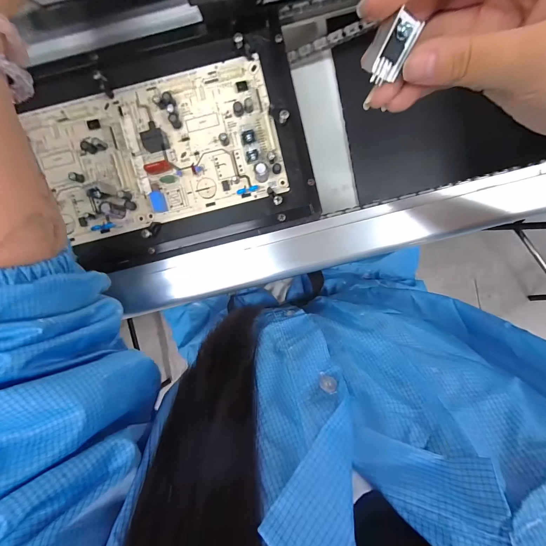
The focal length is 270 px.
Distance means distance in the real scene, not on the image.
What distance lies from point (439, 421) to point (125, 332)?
992 millimetres

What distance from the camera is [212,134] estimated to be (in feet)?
0.875

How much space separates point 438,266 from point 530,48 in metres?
1.119

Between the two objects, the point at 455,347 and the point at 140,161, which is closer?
the point at 455,347

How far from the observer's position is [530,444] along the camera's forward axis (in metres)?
0.149

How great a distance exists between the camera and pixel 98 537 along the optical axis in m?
0.138

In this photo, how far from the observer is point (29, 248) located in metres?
0.166

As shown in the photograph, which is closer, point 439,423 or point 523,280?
point 439,423

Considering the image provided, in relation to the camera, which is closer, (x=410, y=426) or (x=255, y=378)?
(x=410, y=426)

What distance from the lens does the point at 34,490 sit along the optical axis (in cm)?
13.0

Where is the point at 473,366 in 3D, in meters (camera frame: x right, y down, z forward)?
(0.142, 0.066, 0.194)

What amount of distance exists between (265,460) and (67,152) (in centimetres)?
32.0

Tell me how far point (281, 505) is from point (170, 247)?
222 millimetres

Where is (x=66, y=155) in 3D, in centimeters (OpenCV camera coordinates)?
(-20.2, -11.5, 26.9)

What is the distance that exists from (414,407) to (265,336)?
4.95 inches

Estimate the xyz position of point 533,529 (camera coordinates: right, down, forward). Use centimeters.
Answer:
(11.4, 11.3, 12.0)

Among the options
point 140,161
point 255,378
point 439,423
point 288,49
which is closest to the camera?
point 439,423

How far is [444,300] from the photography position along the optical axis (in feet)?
0.872

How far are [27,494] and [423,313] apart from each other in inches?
12.52

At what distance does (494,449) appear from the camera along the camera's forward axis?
150 mm

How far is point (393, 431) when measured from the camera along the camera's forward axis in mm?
166

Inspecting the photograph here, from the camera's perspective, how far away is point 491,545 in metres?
0.119

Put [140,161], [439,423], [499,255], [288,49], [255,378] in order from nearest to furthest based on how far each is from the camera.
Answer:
[439,423], [255,378], [140,161], [288,49], [499,255]
